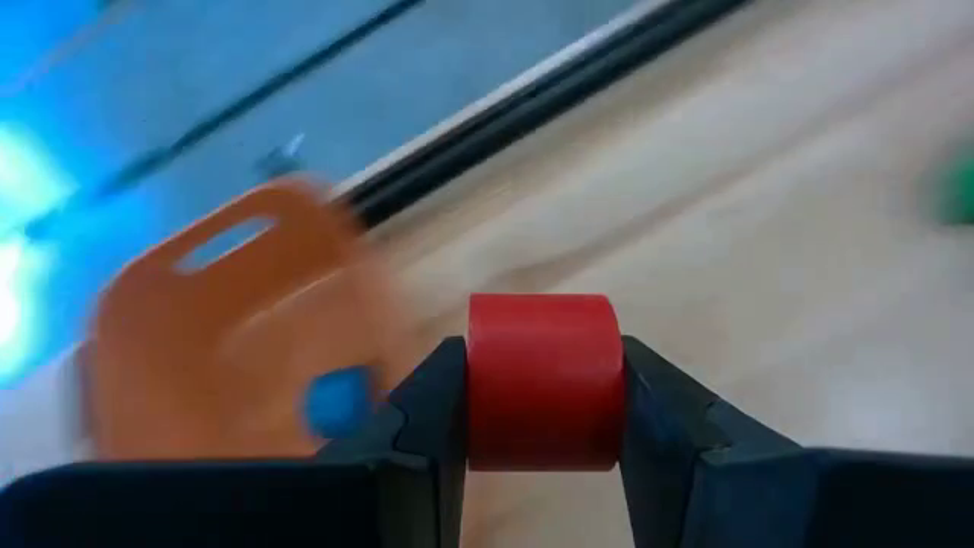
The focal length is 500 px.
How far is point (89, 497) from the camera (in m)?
0.035
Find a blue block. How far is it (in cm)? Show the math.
Location: (338, 399)
Endpoints: (305, 412), (374, 394)
Size in pixels = sqrt((374 - 305)**2 + (412 - 394)**2) = 71 px
Actual size ~ 3.8 cm
Depth = focal length * actual size / size in pixels = 500 * 3.8 / 71 = 26.8 cm
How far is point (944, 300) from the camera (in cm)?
22.3
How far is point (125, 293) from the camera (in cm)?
25.0
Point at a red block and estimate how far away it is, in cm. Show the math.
Location: (544, 379)
Endpoints: (545, 294), (545, 471)
Size in pixels = 471 - 294 = 177 px
Actual size ~ 3.6 cm
Depth = focal length * actual size / size in pixels = 500 * 3.6 / 177 = 10.2 cm
